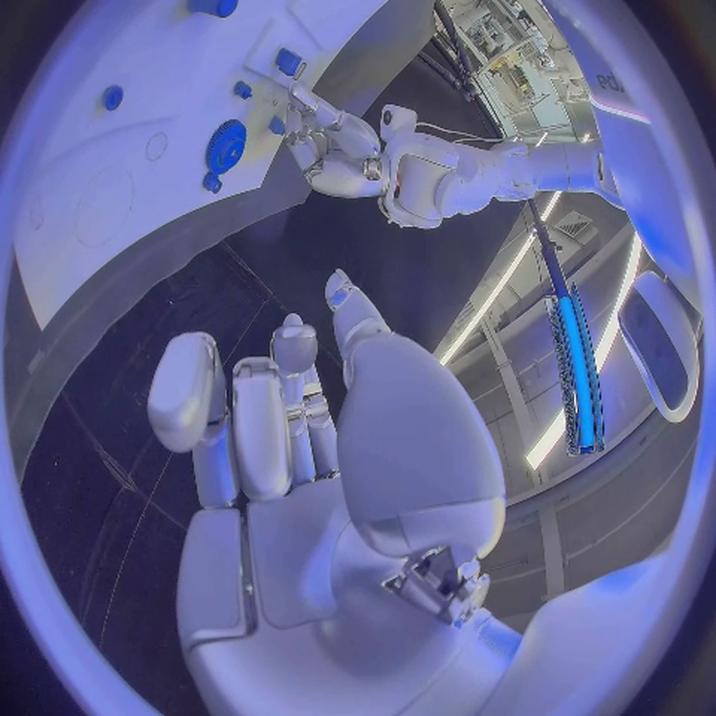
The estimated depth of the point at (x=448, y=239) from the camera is 1086 mm.
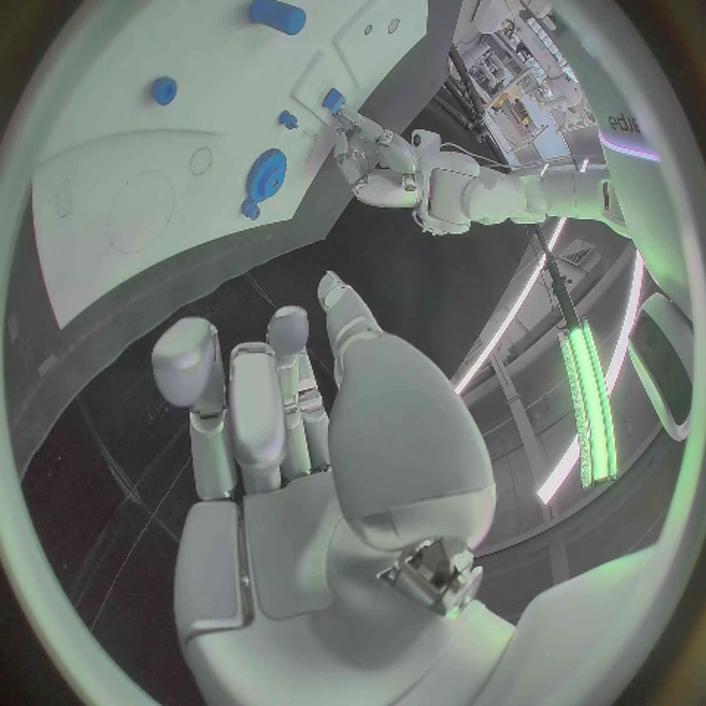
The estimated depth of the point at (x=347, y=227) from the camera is 968 mm.
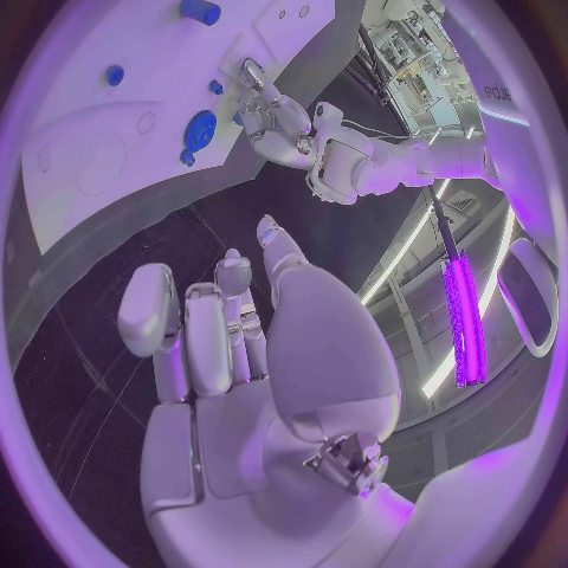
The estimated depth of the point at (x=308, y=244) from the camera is 1143 mm.
